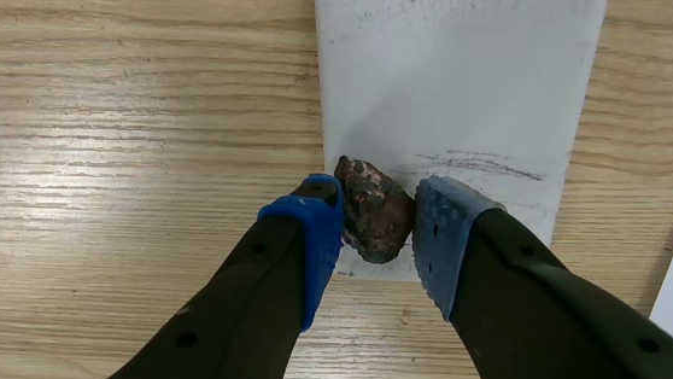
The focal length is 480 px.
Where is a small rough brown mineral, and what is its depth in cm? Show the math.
Position in the image: (378, 208)
Endpoints: (345, 212), (413, 202)
Size in pixels = √((413 − 345)² + (212 − 202)²) = 69 px
Physical size ≈ 1.9 cm
Distance from the camera = focal length × physical size ÷ size in pixels = 480 × 1.9 ÷ 69 = 13.2 cm
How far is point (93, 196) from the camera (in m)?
0.14
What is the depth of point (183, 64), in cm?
12.2
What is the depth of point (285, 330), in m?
0.11
